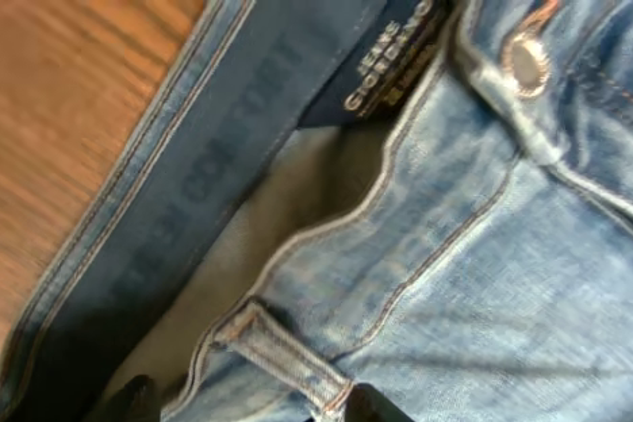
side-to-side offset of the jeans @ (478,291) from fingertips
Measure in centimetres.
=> right by 8
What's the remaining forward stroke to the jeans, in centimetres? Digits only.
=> 6
